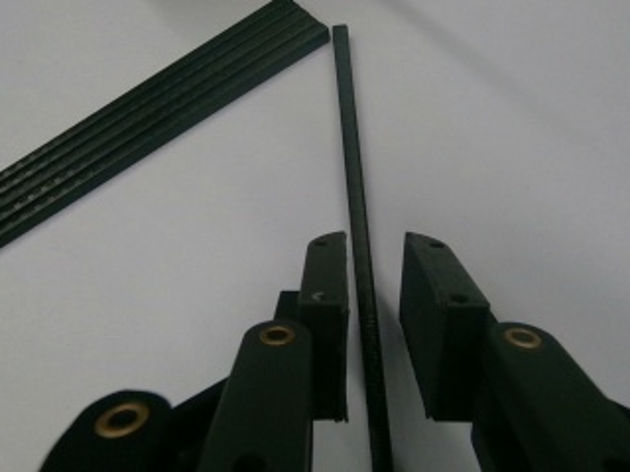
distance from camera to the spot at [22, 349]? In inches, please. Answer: approximately 5.1 in
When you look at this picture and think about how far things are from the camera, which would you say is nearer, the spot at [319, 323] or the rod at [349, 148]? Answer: the spot at [319, 323]
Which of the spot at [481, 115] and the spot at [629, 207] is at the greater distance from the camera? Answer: the spot at [481, 115]
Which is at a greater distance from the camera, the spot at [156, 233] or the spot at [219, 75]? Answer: the spot at [219, 75]
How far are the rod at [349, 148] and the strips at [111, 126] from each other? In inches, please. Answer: approximately 3.5 in
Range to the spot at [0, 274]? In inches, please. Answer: approximately 5.6 in
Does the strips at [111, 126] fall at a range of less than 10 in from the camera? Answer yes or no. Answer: yes
